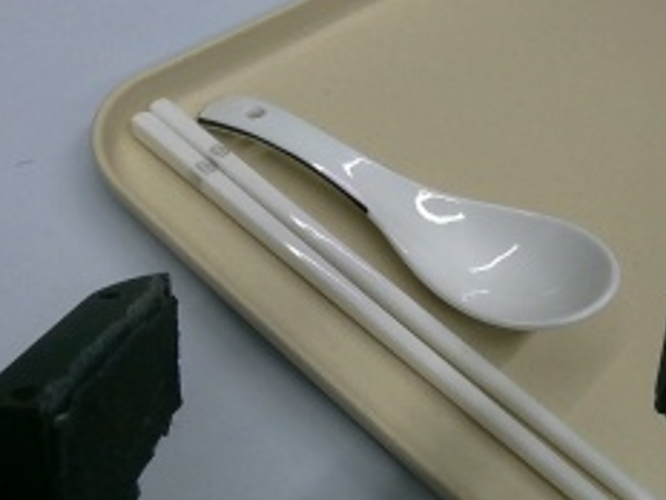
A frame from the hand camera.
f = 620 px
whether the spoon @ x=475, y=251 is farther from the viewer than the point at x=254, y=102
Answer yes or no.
no
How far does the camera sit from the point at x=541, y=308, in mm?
167 mm
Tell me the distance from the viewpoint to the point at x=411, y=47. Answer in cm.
24.8 cm
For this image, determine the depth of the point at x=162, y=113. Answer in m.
0.204 m
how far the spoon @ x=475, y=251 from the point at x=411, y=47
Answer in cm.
10.8 cm
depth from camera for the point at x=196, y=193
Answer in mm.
192 mm
